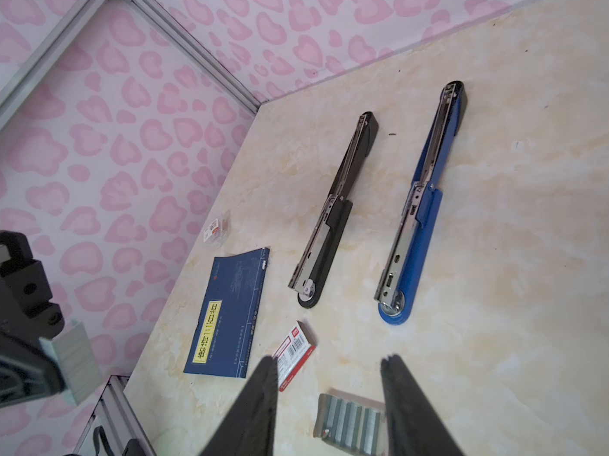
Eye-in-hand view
length estimate for the blue stapler (centimetres) = 28.9
the blue stapler width (centimetres) = 3.9
closer: the blue stapler or the box seen at (297,346) = blue stapler
